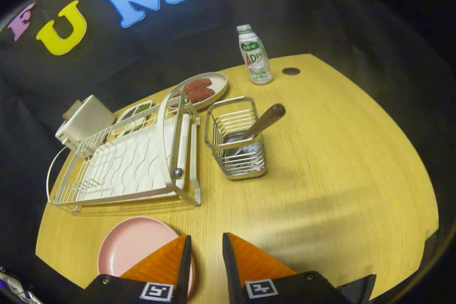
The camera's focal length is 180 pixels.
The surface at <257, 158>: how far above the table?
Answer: It's 0.029 m up.
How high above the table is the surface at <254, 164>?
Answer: It's 0.023 m up.
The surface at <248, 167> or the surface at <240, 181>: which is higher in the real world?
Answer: It's the surface at <248, 167>.
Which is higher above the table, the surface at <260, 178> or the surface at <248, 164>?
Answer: It's the surface at <248, 164>.
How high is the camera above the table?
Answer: It's 0.247 m up.
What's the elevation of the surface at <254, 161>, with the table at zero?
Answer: It's 0.029 m up.
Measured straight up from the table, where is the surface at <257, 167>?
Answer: It's 0.020 m up.
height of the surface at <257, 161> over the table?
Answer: It's 0.027 m up.
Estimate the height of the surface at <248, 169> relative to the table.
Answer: Its height is 0.019 m.
